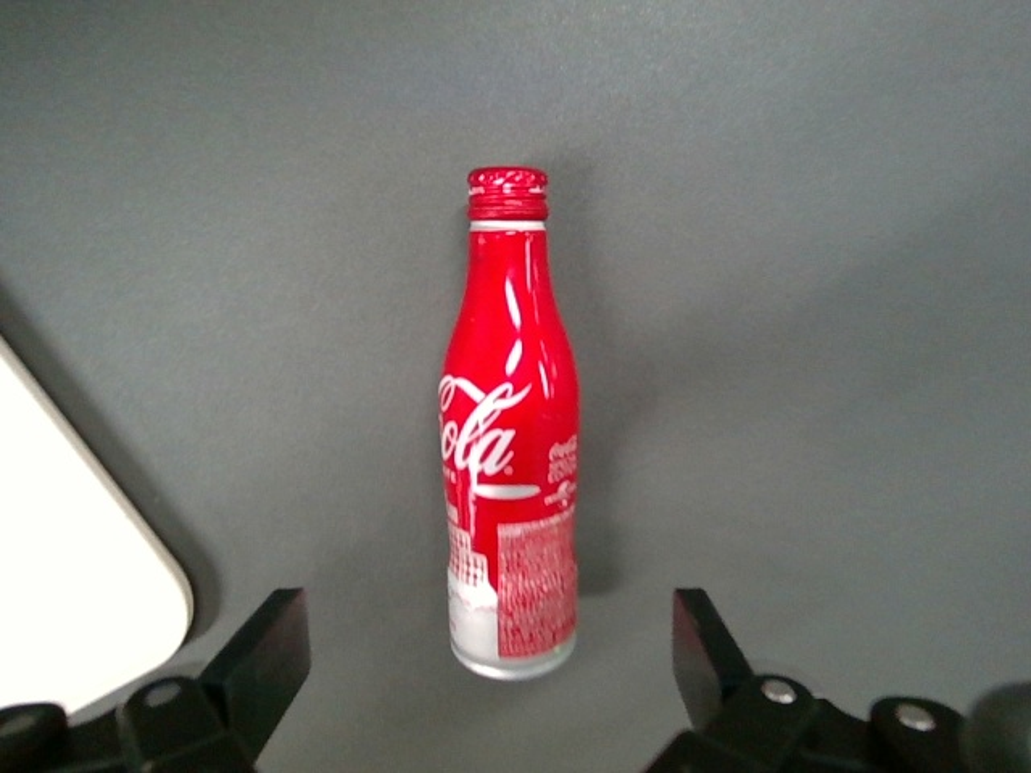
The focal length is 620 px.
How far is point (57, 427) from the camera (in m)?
0.256
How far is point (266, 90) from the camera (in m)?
0.233
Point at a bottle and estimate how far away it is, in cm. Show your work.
Pixel: (509, 390)
Endpoints: (508, 168), (508, 678)
Size in pixels = 678 - 168 = 510 px
Actual size ≈ 18.3 cm
Depth = focal length * actual size / size in pixels = 620 * 18.3 / 510 = 22.2 cm
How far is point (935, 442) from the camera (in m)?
0.264
